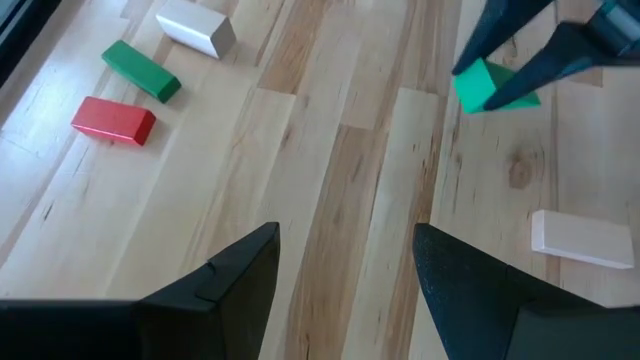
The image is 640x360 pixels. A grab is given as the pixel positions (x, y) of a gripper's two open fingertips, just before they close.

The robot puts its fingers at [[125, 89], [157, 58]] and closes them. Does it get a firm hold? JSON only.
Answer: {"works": true}

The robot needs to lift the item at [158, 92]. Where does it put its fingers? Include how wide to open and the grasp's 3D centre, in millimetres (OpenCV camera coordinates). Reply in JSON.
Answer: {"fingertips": [[123, 92], [161, 57]], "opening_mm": 48, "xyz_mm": [-169, -102, 302]}

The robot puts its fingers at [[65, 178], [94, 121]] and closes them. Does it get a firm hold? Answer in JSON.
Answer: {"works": false, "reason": "finger_hits_object"}

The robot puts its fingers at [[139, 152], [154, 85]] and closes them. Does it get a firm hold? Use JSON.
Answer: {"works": false, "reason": "blocked"}

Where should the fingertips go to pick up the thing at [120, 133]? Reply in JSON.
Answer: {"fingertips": [[102, 151], [130, 98]]}

